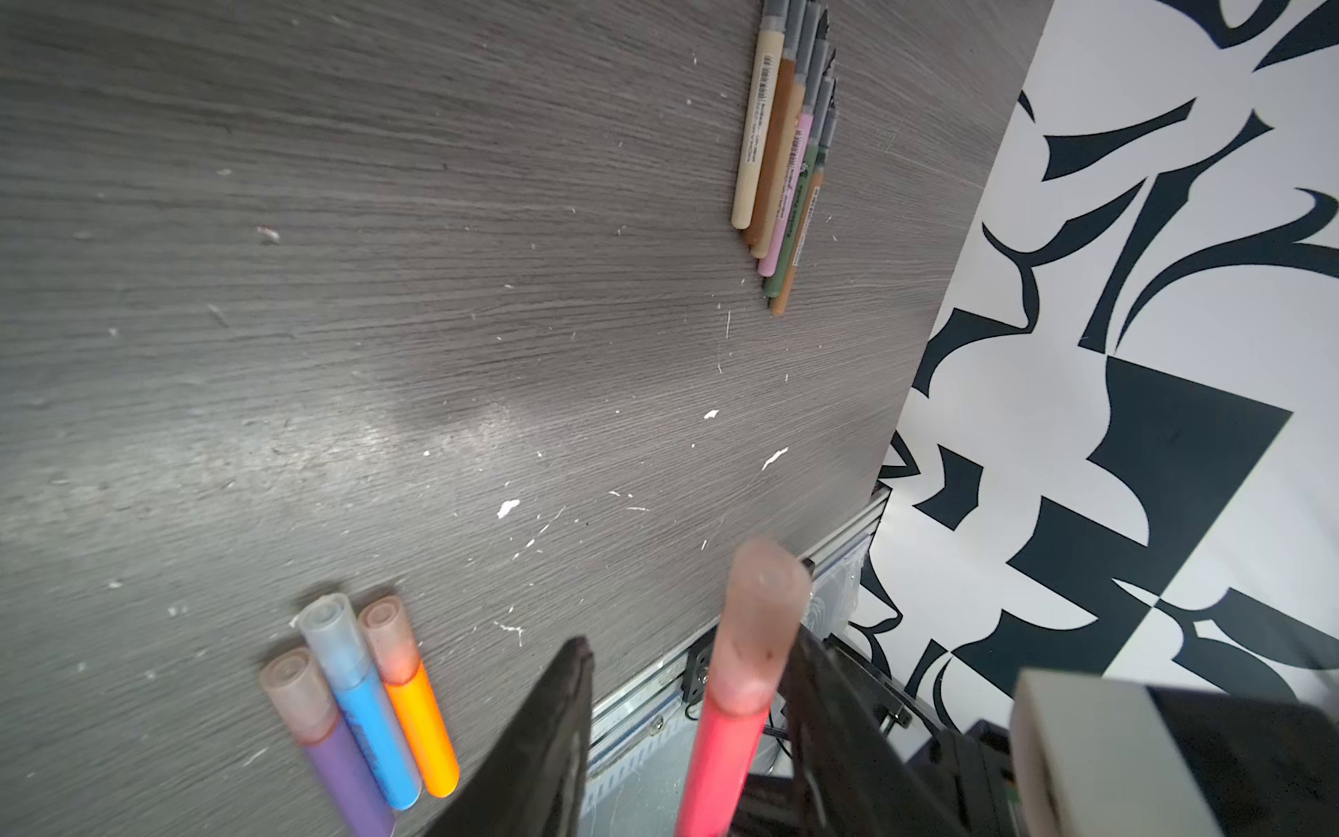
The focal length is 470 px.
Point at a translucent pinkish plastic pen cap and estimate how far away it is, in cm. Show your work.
Location: (750, 649)
Edges: (721, 620), (794, 638)
Apparent size = sqrt((794 - 721)^2 + (638 - 620)^2) = 75 px
True size: about 1.4 cm
Depth = focal length * true size / apparent size = 470 * 1.4 / 75 = 8.8 cm
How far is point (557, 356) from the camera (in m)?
0.205
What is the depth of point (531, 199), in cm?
17.1
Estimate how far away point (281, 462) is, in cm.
14.9
